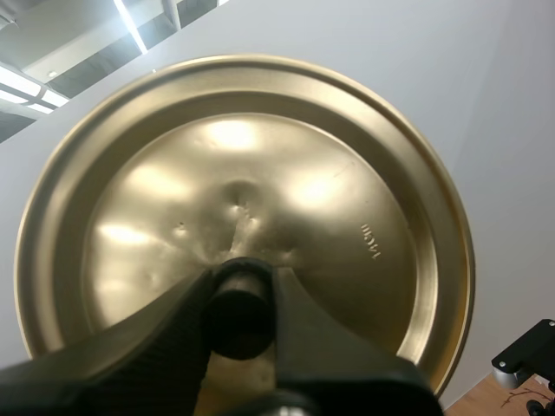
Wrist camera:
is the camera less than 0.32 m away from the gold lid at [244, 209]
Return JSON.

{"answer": true}

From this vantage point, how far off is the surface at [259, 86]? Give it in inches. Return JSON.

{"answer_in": 6}

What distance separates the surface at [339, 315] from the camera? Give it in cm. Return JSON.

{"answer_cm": 16}

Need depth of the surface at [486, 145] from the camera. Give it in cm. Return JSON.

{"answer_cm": 57}

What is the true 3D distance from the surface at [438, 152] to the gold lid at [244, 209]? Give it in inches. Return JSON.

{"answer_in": 19}

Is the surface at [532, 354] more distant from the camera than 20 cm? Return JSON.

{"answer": true}

